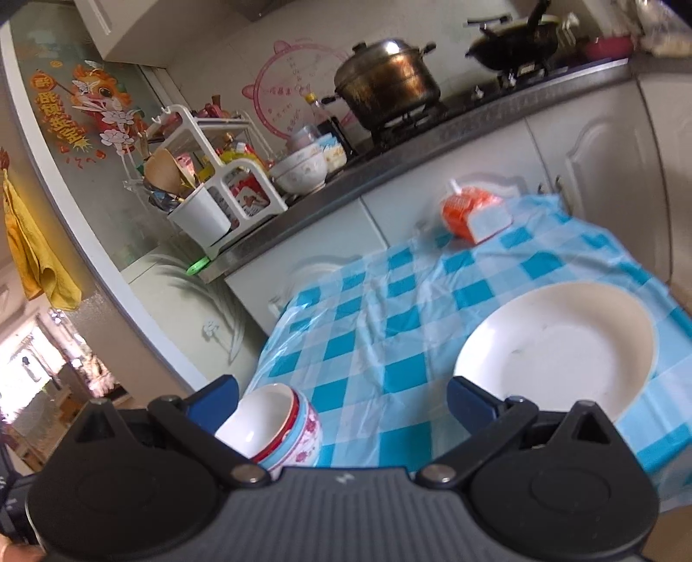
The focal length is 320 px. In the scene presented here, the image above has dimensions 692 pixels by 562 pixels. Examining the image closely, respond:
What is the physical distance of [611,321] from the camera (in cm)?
20.4

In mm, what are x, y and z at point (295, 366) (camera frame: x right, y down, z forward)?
(-78, 102, 507)

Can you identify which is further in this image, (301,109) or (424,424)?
(301,109)

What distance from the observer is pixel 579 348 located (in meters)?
0.22

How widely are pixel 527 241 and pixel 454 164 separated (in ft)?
0.77

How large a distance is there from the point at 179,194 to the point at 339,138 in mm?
437

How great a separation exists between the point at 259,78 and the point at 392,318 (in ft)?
3.31

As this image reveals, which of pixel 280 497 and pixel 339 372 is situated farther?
pixel 339 372

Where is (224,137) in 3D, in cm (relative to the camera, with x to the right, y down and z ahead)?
(-30.2, -41.4, 69.8)

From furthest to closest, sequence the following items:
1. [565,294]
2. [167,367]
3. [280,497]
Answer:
[167,367] > [565,294] > [280,497]

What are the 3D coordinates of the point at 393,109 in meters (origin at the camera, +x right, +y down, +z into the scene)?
(0.116, -0.458, 0.665)

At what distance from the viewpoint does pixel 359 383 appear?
394 mm

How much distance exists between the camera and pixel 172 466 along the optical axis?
5.3 cm

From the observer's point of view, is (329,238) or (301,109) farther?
(301,109)

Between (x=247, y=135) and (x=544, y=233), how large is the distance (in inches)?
35.81

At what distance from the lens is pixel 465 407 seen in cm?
10.7

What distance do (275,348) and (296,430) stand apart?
1.016 ft

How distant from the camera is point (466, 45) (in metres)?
0.80

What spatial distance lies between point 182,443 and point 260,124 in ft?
3.91

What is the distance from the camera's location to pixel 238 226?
2.259ft

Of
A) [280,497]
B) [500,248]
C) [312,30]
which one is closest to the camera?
[280,497]

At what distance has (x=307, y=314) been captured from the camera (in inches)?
25.36

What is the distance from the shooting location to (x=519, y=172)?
1.847 ft
